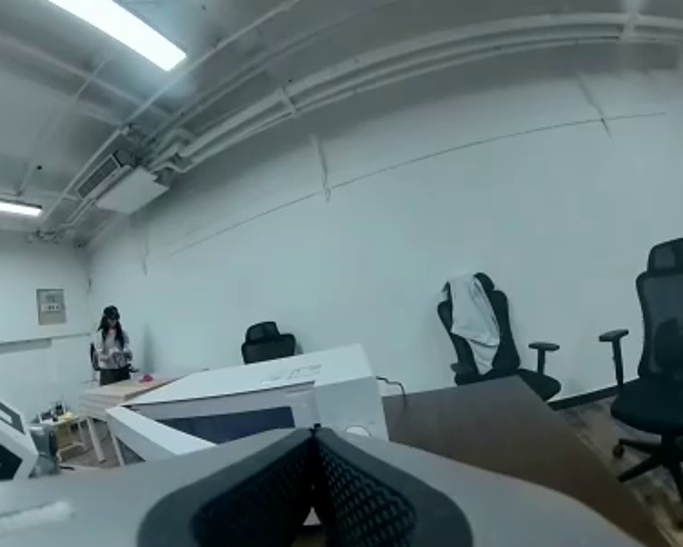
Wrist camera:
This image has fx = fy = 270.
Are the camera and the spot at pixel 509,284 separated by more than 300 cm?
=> No.
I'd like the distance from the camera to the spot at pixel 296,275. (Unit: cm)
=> Approximately 239.4 cm.
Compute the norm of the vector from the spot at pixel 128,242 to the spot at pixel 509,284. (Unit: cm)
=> Approximately 456.3 cm.
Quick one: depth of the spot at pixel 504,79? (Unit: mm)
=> Approximately 1945 mm.
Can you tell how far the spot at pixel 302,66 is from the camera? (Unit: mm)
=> Approximately 2285 mm.
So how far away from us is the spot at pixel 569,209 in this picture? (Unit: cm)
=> Approximately 174.4 cm.
